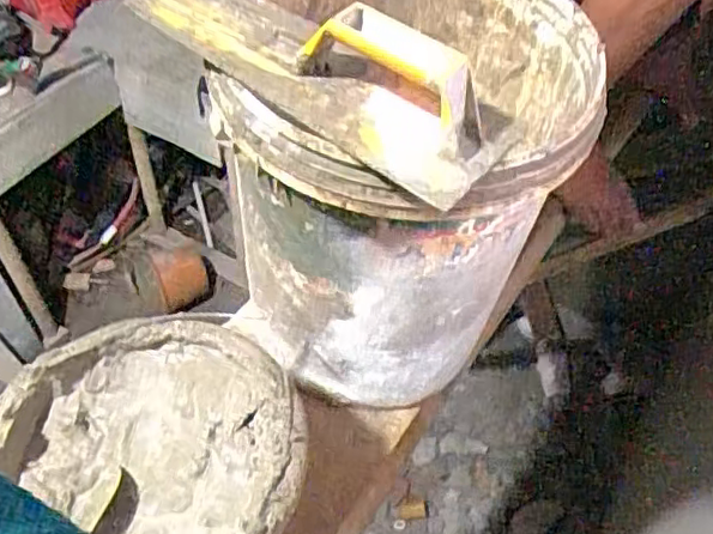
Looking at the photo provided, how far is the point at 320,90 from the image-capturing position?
505mm

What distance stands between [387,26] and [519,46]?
0.222 metres

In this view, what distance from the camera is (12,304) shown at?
2104mm

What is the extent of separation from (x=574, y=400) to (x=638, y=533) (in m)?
0.541

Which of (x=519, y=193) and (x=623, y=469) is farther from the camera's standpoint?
(x=623, y=469)

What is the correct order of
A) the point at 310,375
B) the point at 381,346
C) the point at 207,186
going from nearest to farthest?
the point at 381,346, the point at 310,375, the point at 207,186

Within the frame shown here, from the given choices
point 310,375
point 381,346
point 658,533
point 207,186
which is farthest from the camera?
point 207,186

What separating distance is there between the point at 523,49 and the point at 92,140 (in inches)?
76.37

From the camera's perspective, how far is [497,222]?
539 mm

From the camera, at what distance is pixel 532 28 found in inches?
25.27

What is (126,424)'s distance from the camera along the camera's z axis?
0.590 meters

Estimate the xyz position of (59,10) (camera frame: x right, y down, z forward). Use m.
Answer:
(-0.839, -0.724, 2.078)

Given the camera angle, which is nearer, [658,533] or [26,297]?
[658,533]

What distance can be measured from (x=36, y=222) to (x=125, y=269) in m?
0.319

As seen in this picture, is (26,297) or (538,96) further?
(26,297)

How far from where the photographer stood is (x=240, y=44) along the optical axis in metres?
0.524

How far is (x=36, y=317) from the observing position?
2.130 meters

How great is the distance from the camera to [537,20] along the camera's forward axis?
0.637 meters

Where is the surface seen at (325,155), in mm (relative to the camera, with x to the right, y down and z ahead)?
(-21, -74, 482)

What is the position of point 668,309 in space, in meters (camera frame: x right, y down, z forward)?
(0.820, 0.112, 1.862)

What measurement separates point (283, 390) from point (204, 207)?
1952 mm

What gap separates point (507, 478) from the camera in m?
2.110

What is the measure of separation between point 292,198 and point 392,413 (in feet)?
1.082
